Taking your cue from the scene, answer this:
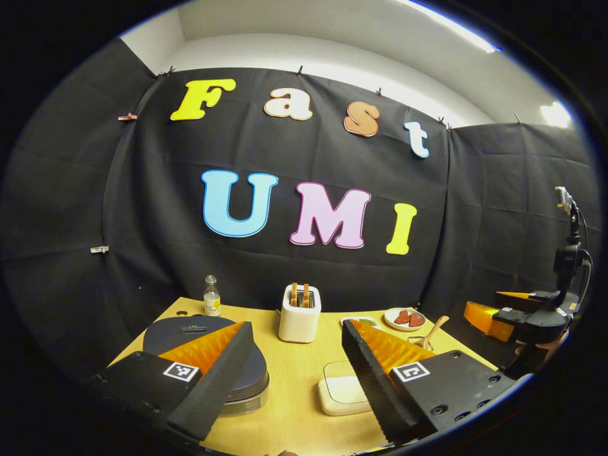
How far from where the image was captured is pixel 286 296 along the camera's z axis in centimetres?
63.1

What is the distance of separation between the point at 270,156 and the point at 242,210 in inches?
11.60

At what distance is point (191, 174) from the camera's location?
0.765 m

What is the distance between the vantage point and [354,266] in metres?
0.906

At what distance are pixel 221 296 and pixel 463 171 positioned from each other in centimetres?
143.3

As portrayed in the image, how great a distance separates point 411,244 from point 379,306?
0.405 metres

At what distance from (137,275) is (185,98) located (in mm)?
1056

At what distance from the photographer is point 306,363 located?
0.480 meters

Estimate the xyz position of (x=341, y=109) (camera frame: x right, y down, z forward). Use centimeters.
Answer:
(18.7, -65.8, 81.9)

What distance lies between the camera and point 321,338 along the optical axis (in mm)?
628

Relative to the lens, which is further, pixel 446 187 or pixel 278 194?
pixel 446 187

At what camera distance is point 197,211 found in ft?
2.524

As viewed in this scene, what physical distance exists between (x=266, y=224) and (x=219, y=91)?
850mm

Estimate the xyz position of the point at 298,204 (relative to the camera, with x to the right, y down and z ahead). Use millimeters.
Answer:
(-23, -115, 856)

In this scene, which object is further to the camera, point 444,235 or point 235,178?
point 444,235

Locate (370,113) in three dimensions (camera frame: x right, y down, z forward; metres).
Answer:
(0.341, -0.659, 0.834)

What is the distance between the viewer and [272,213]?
833 mm

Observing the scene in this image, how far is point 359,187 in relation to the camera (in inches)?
34.46

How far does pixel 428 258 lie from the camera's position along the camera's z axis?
96.2 cm

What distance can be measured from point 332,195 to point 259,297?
60.1 centimetres

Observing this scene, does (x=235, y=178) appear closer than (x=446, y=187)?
Yes
